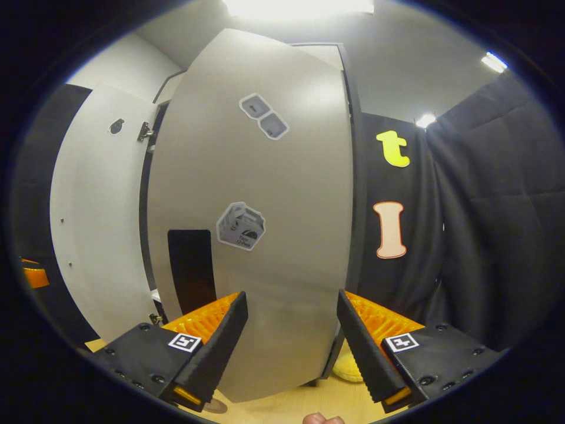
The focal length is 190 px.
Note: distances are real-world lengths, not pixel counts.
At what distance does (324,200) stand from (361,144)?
11.2cm

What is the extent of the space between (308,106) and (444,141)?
1018 millimetres

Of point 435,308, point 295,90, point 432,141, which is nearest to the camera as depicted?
point 295,90

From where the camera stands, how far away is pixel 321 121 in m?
0.229

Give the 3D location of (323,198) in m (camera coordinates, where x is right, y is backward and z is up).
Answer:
(0.051, -0.230, 0.019)

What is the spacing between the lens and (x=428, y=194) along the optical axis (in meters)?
0.820

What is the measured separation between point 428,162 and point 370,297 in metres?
0.942

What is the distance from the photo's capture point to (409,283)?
29.98 inches

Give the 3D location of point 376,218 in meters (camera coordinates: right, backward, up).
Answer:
(0.452, -0.816, -0.032)

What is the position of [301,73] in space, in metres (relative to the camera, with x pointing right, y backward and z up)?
(0.026, -0.229, 0.260)

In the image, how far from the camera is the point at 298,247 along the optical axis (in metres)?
0.230

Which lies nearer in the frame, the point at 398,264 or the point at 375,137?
the point at 398,264

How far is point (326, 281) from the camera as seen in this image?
0.231 meters

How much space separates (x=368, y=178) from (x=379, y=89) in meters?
0.965

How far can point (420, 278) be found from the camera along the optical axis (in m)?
0.746

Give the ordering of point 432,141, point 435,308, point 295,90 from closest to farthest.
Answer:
point 295,90 → point 435,308 → point 432,141

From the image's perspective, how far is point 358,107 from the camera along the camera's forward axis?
23.6 centimetres

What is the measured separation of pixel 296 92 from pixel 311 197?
186 millimetres

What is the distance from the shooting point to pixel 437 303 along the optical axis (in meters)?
0.644

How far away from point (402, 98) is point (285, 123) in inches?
58.26

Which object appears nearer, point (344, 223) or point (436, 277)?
point (344, 223)

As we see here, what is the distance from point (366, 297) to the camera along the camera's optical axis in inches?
30.07

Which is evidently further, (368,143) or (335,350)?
(368,143)
